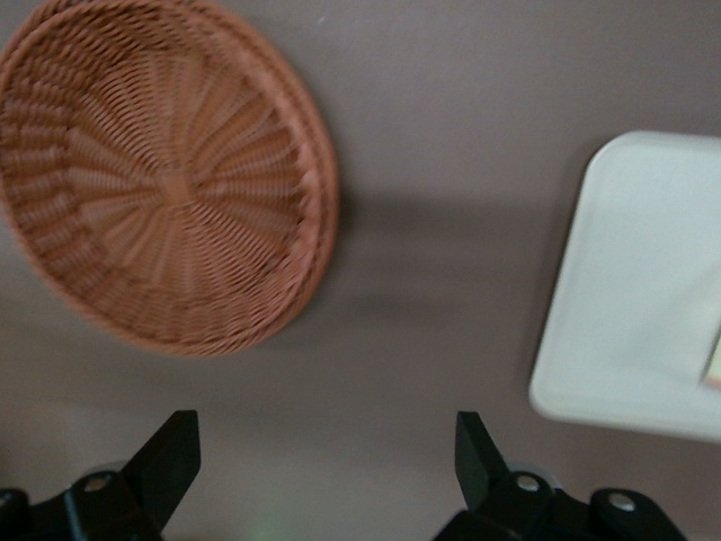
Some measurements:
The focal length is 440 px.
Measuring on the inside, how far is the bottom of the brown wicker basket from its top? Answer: 4.6 cm
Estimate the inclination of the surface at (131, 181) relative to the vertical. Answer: 89 degrees
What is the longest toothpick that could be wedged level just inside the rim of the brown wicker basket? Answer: 27.0 cm
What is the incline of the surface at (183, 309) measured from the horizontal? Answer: 50 degrees
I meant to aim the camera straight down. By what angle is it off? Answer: 21 degrees
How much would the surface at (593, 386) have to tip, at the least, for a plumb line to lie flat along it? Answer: 90 degrees
